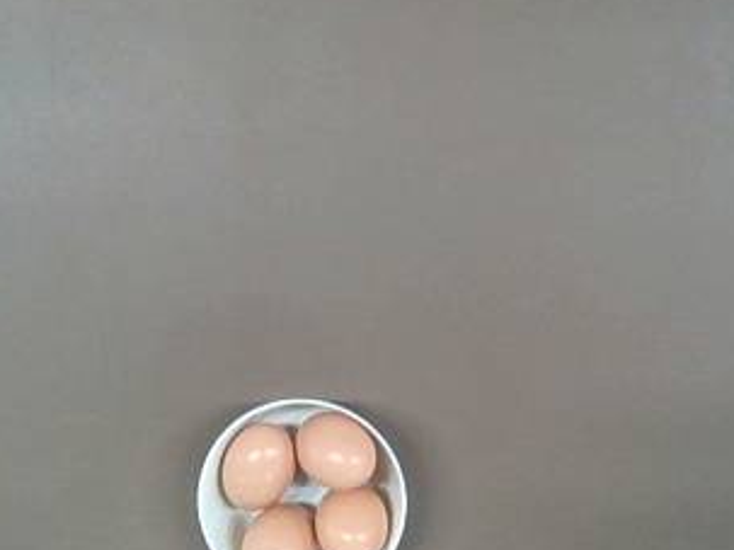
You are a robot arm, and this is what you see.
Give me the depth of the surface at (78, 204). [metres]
0.571 metres

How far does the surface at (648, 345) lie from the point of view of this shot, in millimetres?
565 millimetres

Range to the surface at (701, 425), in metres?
0.567 metres

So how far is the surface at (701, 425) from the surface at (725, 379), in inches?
1.2 inches

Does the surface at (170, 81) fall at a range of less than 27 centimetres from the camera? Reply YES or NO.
NO

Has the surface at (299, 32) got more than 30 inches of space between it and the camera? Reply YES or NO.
NO

